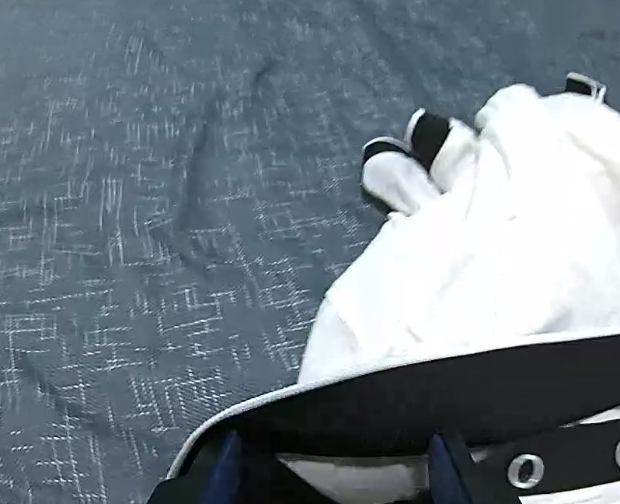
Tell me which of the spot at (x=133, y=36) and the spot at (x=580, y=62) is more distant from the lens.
The spot at (x=580, y=62)

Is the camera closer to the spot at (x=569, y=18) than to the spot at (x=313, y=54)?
No

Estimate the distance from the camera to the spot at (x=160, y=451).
15.9 cm

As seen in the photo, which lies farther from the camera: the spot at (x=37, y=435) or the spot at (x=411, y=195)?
The spot at (x=411, y=195)

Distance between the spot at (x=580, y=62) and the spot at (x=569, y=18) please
14.4 cm

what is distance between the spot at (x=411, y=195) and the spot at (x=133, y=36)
25.7 cm

